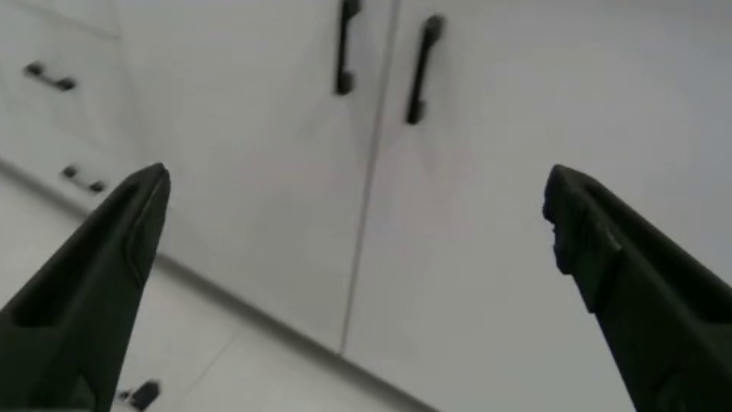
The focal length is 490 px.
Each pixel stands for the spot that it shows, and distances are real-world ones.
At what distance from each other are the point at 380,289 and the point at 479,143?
27.6 cm

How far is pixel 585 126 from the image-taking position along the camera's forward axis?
1.324 ft

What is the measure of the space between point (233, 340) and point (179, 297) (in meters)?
0.156

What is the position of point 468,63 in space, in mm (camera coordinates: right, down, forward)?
(85, -121, 421)

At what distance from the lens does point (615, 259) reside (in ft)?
0.316

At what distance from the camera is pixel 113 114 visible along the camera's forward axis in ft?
2.472

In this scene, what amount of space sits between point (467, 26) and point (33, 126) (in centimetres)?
87.9

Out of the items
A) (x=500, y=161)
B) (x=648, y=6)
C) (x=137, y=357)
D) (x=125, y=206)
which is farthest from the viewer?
(x=137, y=357)

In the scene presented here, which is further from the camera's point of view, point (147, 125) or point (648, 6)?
point (147, 125)

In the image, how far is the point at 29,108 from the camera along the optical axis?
858 millimetres

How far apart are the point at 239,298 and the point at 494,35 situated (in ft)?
2.201

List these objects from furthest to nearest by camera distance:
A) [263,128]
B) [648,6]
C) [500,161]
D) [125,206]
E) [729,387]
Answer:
[263,128], [500,161], [648,6], [125,206], [729,387]

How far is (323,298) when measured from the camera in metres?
0.743

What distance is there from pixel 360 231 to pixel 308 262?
13.3 centimetres

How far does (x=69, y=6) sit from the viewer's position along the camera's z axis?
65.5 centimetres

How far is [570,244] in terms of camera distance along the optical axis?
0.115 meters

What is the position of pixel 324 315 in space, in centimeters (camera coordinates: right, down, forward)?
(-6.8, 17.1, 76.8)

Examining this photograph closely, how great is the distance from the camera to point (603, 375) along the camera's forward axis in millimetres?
547

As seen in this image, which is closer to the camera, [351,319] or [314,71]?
[314,71]

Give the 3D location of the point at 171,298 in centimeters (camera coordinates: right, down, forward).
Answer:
(-39.4, 18.8, 95.9)

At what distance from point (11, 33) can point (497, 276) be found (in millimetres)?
836

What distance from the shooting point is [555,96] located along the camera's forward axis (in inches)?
15.83

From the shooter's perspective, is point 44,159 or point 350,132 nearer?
point 350,132
